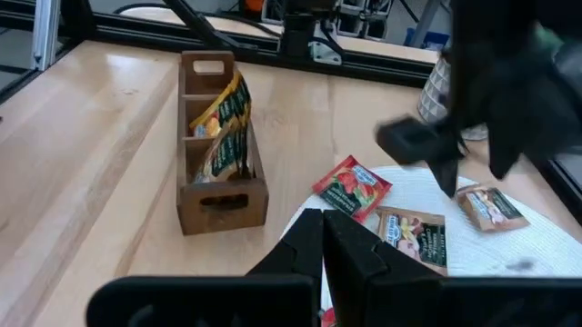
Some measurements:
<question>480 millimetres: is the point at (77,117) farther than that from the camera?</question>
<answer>no</answer>
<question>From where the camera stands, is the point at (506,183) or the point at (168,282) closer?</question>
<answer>point at (168,282)</answer>
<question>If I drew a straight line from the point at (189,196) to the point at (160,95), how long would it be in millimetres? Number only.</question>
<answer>247</answer>
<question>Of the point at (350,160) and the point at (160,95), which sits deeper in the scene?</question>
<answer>point at (160,95)</answer>
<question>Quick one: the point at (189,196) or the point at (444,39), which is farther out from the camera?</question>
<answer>point at (444,39)</answer>
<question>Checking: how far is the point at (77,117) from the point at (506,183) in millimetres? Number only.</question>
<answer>563</answer>
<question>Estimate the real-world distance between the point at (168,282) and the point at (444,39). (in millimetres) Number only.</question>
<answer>2991</answer>
